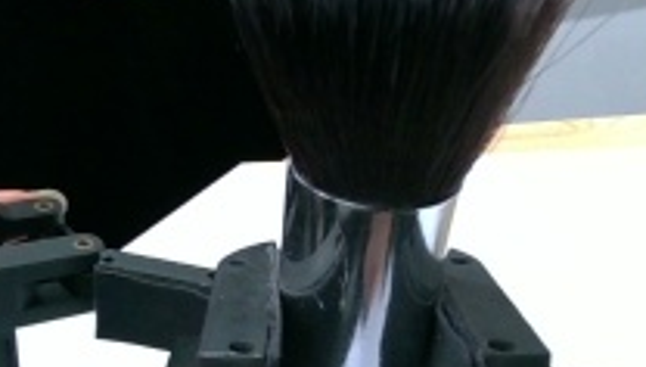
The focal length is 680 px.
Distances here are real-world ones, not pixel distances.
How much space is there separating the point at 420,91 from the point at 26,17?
1351mm

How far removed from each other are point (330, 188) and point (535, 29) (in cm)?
2.6

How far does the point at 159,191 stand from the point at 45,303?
1.329m

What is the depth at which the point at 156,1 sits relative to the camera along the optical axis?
1.457 m

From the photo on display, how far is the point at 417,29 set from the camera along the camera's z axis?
0.213ft

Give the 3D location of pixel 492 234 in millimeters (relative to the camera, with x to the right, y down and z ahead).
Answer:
(92, 29, 373)

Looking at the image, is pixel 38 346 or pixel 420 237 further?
pixel 38 346

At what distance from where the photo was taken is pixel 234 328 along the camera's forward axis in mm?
71

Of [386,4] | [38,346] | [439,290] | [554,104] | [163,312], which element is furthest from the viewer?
[554,104]

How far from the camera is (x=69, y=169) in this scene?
51.33 inches

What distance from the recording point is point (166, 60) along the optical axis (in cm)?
147.4

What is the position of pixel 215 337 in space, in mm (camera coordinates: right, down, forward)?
(-11, 16, 69)

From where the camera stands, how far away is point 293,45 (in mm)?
68

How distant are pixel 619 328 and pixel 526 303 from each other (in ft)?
0.144

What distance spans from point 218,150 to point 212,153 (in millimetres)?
18

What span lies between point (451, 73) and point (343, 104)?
0.011 metres

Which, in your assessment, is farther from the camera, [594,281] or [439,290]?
[594,281]

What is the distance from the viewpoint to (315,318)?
0.079 m

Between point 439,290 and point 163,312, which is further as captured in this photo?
point 163,312

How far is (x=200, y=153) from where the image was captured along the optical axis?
154.1 cm

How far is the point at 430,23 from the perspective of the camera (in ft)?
0.213

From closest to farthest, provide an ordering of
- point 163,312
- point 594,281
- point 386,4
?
point 386,4 < point 163,312 < point 594,281

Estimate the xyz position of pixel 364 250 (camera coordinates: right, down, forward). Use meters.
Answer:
(0.005, 0.008, 0.078)
